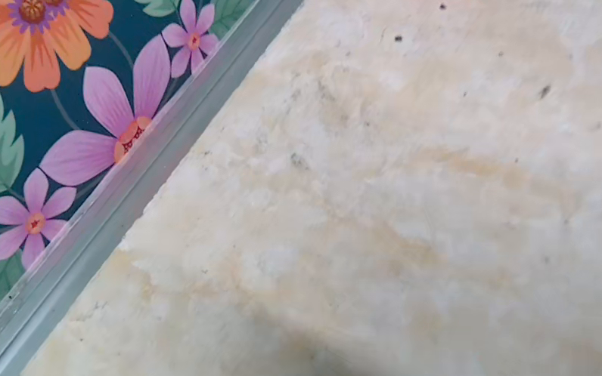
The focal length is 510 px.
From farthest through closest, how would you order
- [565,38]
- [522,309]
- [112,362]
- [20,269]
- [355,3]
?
[355,3], [20,269], [565,38], [112,362], [522,309]

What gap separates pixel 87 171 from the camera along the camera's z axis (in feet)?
1.108

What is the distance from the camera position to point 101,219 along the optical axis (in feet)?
0.949

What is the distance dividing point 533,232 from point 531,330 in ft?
0.134

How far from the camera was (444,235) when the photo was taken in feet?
0.744

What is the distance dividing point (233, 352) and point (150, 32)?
232 millimetres

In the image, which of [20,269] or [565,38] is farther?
[20,269]

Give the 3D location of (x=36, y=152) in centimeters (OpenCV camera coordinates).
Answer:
(-16.2, -2.1, 30.4)

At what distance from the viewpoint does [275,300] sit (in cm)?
22.8

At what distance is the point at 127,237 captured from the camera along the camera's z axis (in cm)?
27.4

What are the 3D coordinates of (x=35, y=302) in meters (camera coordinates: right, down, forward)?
(-0.143, 0.057, 0.269)

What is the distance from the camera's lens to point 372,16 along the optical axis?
0.328m

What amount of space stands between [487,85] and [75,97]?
246 millimetres

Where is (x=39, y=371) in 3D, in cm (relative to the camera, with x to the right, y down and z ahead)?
(-12.4, 8.1, 23.8)

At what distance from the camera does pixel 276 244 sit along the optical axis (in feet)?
0.801

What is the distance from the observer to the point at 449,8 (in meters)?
0.314

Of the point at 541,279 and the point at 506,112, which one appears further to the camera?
the point at 506,112

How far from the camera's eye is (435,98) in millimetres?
273

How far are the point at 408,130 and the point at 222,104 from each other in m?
0.118

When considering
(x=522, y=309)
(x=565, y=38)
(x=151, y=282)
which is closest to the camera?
(x=522, y=309)

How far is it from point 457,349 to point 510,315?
2.4cm

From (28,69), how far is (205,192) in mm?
126

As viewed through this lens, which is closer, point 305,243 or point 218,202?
point 305,243
